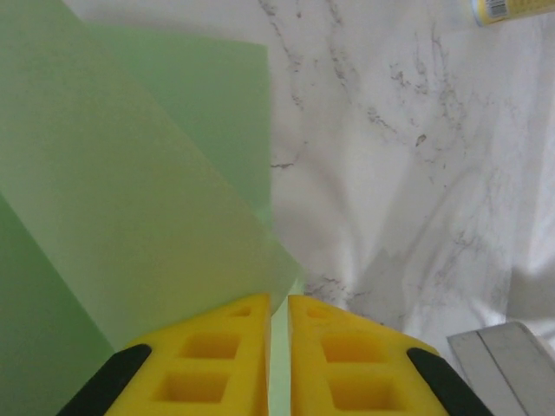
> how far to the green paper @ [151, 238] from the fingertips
4.3 centimetres, roughly.
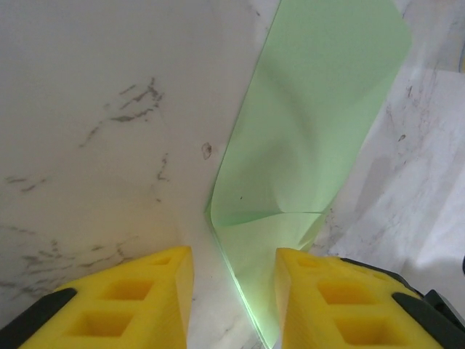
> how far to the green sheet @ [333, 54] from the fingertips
8.9 centimetres, roughly.
